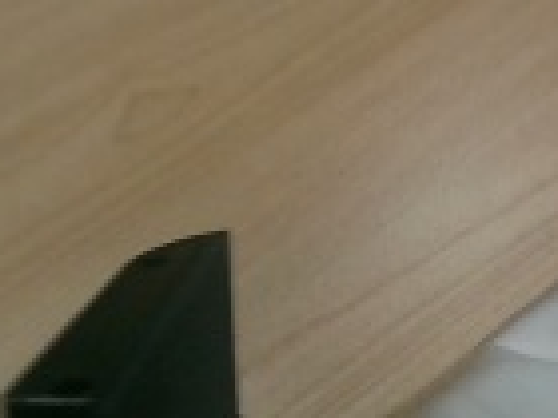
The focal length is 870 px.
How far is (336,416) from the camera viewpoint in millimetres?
154

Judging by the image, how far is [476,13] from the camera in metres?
0.209

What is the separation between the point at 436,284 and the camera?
16.8cm

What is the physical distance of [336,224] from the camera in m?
0.176

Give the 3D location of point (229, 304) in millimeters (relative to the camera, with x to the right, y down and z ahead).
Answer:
(-6, 12, 107)

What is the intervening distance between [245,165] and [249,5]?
4.8 cm

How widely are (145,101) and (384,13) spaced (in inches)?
2.39

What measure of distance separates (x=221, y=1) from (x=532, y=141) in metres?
0.082

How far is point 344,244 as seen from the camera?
0.570 feet

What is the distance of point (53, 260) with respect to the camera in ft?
0.573

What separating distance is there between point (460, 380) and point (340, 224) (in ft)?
0.144

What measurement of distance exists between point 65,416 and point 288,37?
5.85 inches

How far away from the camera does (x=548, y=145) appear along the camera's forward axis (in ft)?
0.607

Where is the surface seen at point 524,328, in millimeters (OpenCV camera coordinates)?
(45, 22, 154)

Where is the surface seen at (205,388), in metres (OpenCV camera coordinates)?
(-0.007, 0.019, 0.093)

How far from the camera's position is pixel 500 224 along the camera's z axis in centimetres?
17.4

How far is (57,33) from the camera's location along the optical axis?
0.209 m
